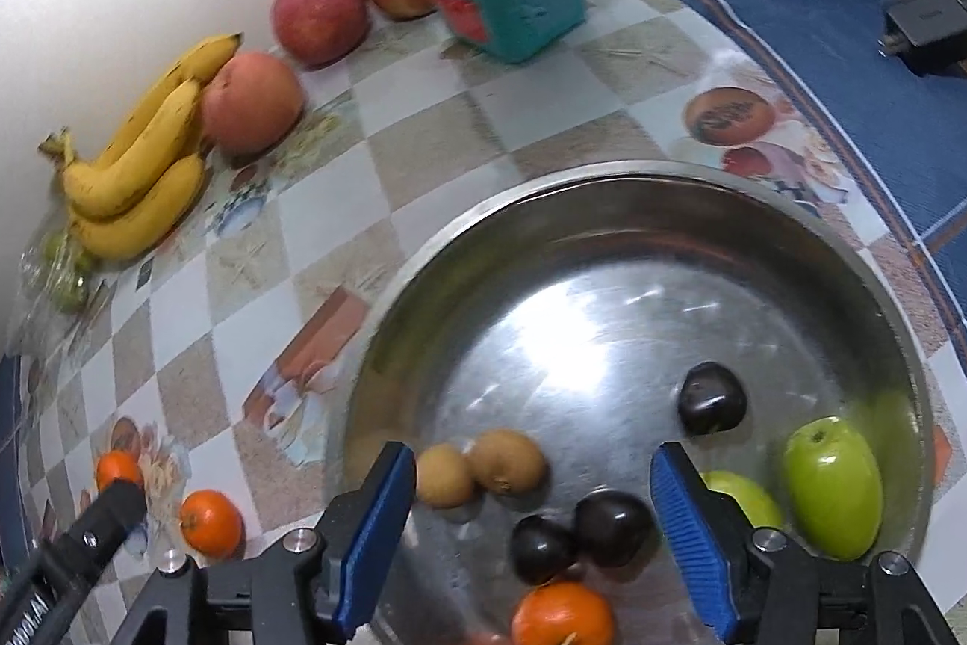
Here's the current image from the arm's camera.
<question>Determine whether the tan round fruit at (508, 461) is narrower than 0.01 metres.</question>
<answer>nope</answer>
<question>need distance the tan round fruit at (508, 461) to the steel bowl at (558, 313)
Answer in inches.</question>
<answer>2.6</answer>
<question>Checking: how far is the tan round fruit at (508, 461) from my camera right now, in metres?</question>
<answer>0.158</answer>
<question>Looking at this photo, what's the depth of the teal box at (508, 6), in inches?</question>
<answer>7.6</answer>
